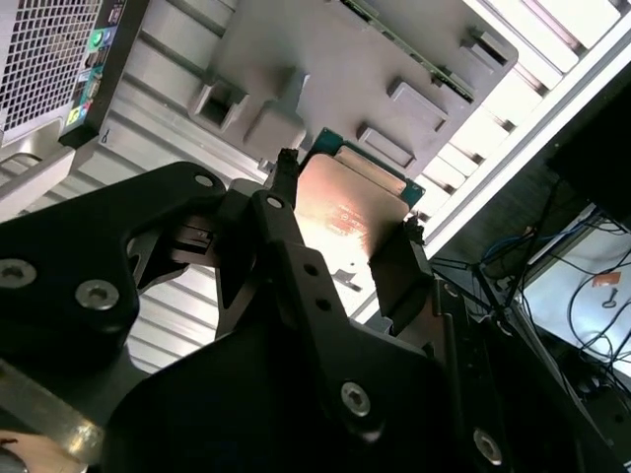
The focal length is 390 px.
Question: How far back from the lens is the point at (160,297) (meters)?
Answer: 0.490

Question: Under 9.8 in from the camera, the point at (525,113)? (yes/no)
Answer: no

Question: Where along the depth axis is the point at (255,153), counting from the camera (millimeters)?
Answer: 232

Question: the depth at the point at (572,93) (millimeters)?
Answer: 351

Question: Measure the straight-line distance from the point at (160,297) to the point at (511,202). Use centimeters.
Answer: 124.8

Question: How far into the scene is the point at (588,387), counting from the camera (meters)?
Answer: 1.706

